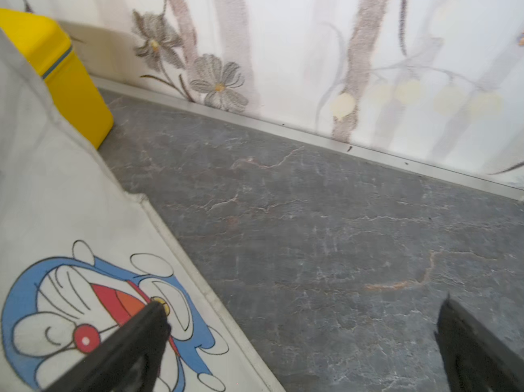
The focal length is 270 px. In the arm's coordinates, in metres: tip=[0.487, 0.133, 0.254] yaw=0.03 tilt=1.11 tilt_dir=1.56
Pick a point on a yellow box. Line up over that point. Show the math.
Yellow box: at (41, 38)
Spot straight below the gripper: (277, 363)
Error right in the picture ≈ -0.263 m
Error up in the picture ≈ 0.250 m
Picture right, in the arm's axes = (cos(yaw), sin(yaw)) = (cos(0.03), sin(0.03)) = (1.000, 0.030)
Picture up, in the arm's axes = (-sin(yaw), cos(yaw)) = (-0.030, 1.000)
Move = error right * picture right + error up * picture up = -0.263 * (1.000, 0.030) + 0.250 * (-0.030, 1.000) = (-0.271, 0.242) m
Goal = tip + move = (0.487, 0.133) + (-0.271, 0.242) = (0.216, 0.375) m
Length of the move = sqrt((-0.271)^2 + 0.242^2) = 0.363 m
Lined up already (within 0.02 m)? 0.363 >= 0.02, so no
